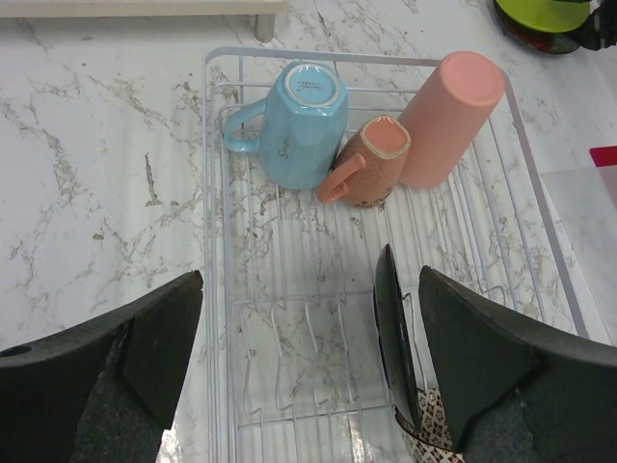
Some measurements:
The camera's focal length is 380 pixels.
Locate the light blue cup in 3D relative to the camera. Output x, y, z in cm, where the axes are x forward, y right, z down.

30.6, -0.7, -9.9

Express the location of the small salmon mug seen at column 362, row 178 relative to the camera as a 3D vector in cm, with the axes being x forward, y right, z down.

36.0, 4.7, -5.1

